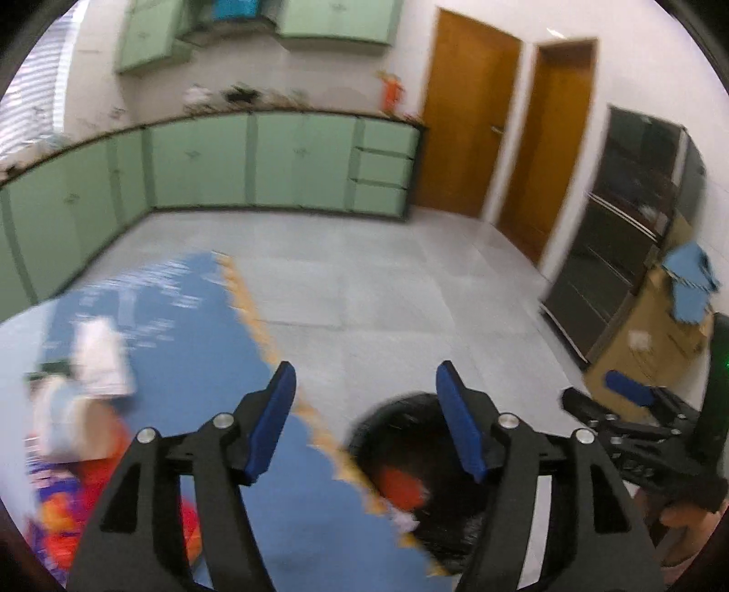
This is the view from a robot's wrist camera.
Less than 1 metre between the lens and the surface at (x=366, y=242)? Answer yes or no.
No.
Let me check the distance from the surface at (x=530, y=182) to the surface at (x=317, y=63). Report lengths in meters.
2.20
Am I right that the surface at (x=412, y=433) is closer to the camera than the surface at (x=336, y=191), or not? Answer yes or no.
Yes.
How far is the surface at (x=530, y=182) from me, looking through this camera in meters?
2.17
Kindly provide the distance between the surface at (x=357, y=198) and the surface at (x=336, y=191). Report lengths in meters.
0.16
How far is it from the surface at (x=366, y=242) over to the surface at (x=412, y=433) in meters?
1.38
